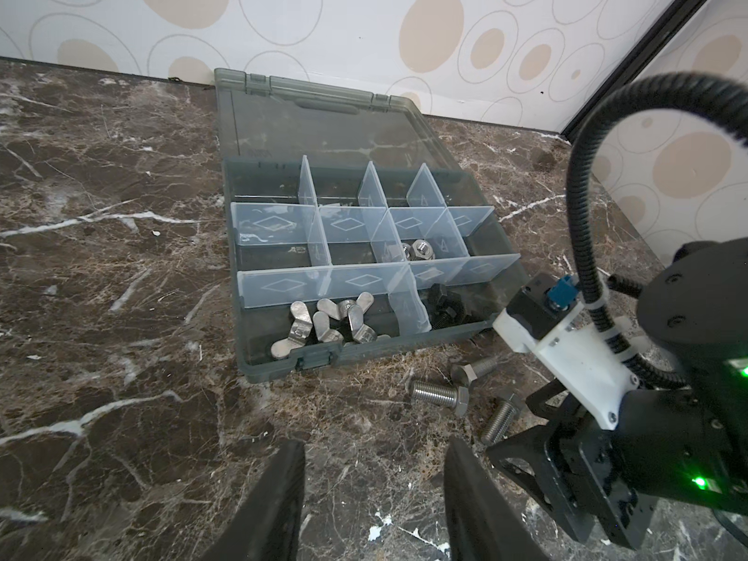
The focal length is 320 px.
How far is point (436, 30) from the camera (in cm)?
48.4
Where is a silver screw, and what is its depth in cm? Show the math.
Pixel: (453, 398)
Edges: (411, 394), (468, 402)
Apparent size = √((468 - 411)² + (402 - 394)²) = 58 px
Real size ≈ 5.0 cm
Distance from the camera = focal length · real size / apparent size = 320 · 5.0 / 58 = 27.6 cm
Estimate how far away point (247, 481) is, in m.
0.22
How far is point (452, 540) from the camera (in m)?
0.09
